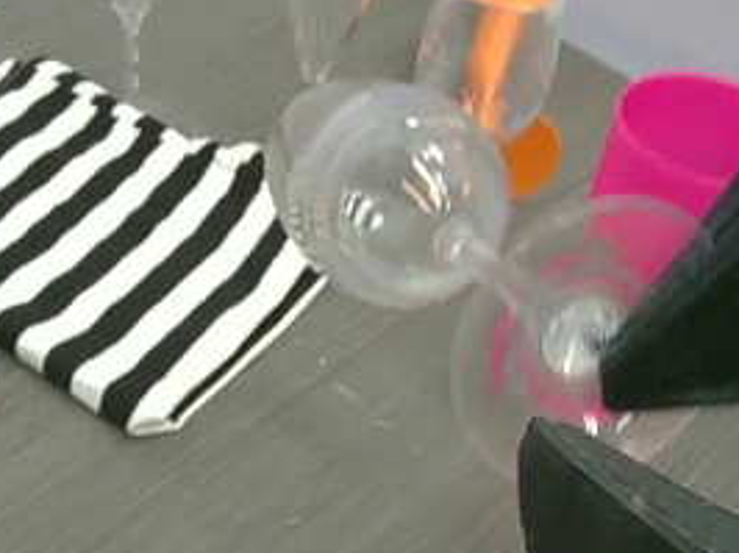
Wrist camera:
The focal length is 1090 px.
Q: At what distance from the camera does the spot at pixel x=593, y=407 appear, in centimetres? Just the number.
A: 25.5
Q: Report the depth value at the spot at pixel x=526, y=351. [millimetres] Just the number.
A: 262
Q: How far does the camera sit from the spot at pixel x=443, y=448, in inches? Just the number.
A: 21.8
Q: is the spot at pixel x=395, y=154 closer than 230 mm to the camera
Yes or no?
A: No.
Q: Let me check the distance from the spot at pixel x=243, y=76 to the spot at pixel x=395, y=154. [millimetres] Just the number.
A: 461
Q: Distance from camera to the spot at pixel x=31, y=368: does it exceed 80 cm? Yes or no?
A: No.
